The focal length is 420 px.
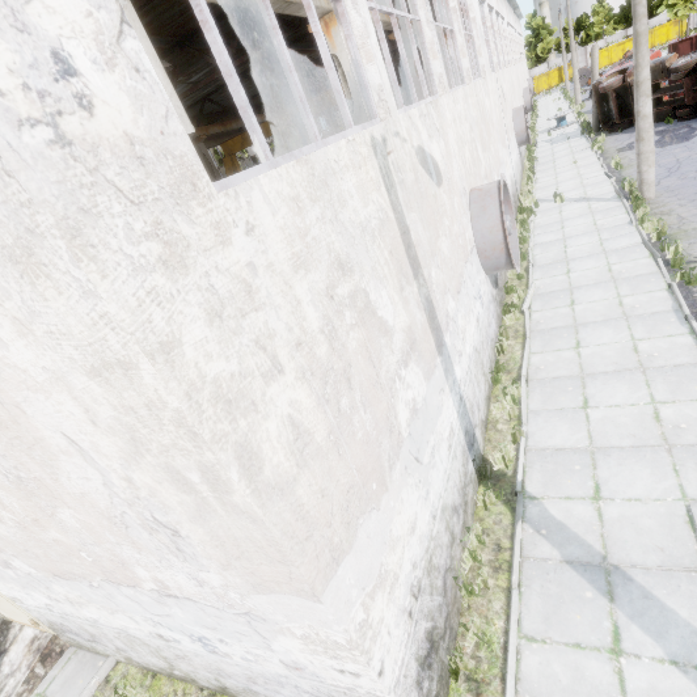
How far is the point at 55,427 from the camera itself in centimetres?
265

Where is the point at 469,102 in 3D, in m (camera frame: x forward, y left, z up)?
(10.90, -3.12, 6.26)

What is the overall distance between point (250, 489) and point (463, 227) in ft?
23.8

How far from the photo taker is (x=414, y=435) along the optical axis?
181 inches

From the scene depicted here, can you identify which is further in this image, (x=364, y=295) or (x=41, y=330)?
(x=364, y=295)

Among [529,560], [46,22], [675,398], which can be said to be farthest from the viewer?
[675,398]

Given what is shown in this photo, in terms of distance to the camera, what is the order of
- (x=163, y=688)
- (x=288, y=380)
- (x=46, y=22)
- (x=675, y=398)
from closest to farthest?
1. (x=46, y=22)
2. (x=288, y=380)
3. (x=163, y=688)
4. (x=675, y=398)

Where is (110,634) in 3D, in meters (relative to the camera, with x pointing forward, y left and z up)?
(5.55, 3.15, -3.82)

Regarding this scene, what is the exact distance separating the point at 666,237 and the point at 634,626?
11016 mm

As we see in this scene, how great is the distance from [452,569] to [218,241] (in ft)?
15.5

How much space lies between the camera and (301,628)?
10.3 ft

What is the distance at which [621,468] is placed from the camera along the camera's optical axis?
5.92 m

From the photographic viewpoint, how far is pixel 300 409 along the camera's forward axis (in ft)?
9.42

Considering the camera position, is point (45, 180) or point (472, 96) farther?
point (472, 96)

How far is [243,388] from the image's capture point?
7.98 feet

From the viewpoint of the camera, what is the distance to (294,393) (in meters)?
2.84

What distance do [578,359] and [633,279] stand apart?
3550mm

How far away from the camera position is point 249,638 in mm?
3704

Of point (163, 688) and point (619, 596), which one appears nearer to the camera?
point (619, 596)

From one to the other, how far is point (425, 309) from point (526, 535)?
343 cm

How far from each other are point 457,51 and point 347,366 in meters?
11.6

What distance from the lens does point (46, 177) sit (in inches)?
67.2

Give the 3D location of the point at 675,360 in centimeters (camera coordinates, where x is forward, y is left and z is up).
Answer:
(734, -593, -23)
